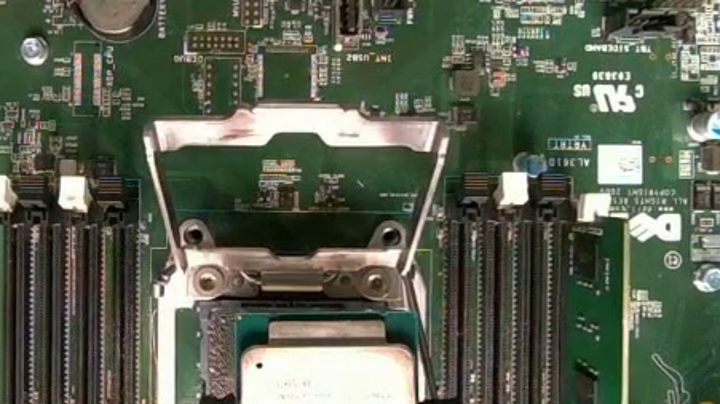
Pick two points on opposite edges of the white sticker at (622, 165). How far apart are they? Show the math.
Physical size ~ 1.3 cm
Endpoints: (597, 165), (642, 165)
Size in pixels = 642 - 597 = 45 px
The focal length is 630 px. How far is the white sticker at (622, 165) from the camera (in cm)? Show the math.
Depth = focal length * physical size / size in pixels = 630 * 1.3 / 45 = 18.2 cm
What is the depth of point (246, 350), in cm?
15.0
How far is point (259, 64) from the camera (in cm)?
18.1
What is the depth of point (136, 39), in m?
0.180
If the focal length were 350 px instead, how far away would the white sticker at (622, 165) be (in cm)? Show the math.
Depth = focal length * physical size / size in pixels = 350 * 1.3 / 45 = 10.1 cm
